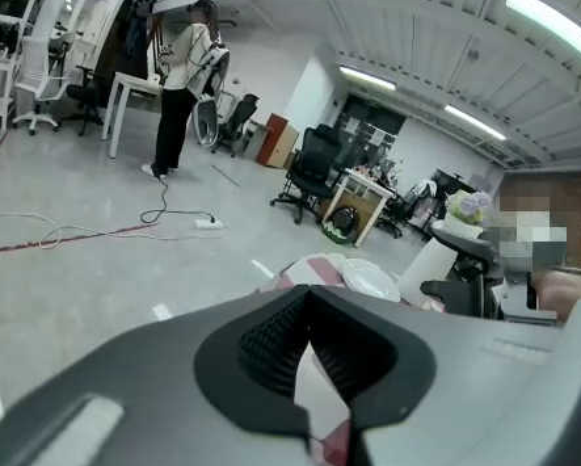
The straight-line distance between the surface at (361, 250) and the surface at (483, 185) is four hundred thirty centimetres.
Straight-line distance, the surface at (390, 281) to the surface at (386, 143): four hundred ninety-four centimetres.
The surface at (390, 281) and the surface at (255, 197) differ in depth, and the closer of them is the surface at (390, 281).
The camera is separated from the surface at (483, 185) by three hundred fifty-five centimetres.
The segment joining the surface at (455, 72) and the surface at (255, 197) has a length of three hundred forty-nine centimetres.
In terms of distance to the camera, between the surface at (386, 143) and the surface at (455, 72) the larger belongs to the surface at (386, 143).
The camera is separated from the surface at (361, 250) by two hundred twenty-eight centimetres.
